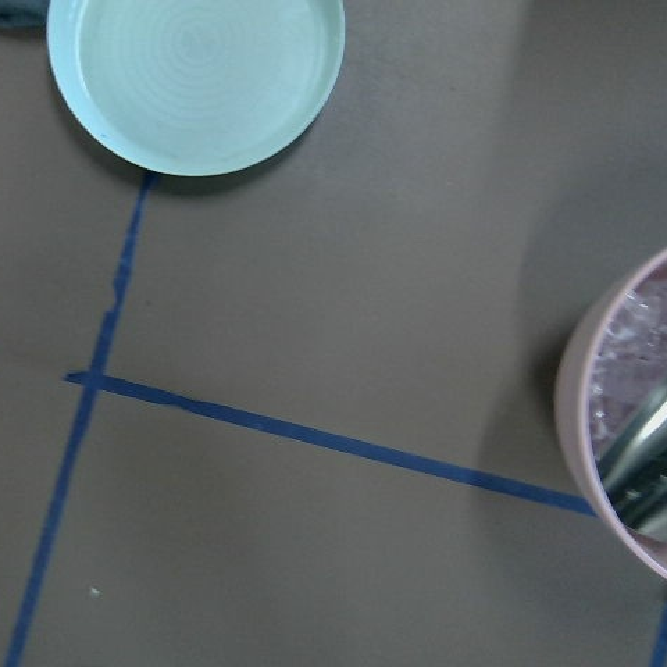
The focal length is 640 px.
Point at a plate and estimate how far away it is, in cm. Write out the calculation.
Position in the image: (186, 86)
Edges: (59, 88), (332, 88)
Size in the image = 332 - 59 = 273 px
True size ≈ 17.3 cm
Distance = focal length · true size / size in the image = 640 · 17.3 / 273 = 40.6 cm
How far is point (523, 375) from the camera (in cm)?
41.6
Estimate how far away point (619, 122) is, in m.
0.421
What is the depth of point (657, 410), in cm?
33.6
